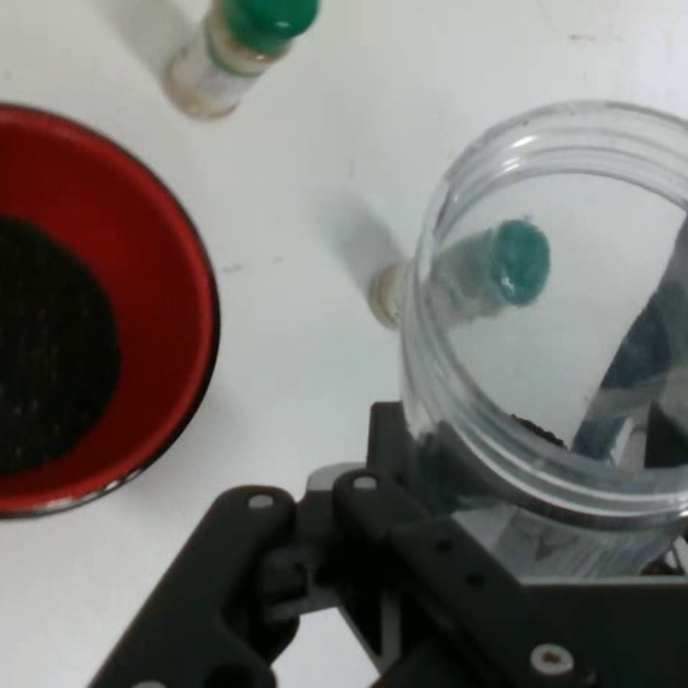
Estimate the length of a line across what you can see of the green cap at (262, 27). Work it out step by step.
Real size ≈ 3.3 cm
Edge pixels: (228, 27), (308, 27)
Size in pixels = 308 − 228 = 80 px
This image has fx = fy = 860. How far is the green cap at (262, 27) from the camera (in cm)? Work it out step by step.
Depth = focal length × real size ÷ size in pixels = 860 × 3.3 ÷ 80 = 35.5 cm
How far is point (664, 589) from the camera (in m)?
0.118
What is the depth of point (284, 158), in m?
0.455
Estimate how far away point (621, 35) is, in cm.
60.4
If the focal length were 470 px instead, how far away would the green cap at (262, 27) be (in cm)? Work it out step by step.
Depth = focal length × real size ÷ size in pixels = 470 × 3.3 ÷ 80 = 19.4 cm
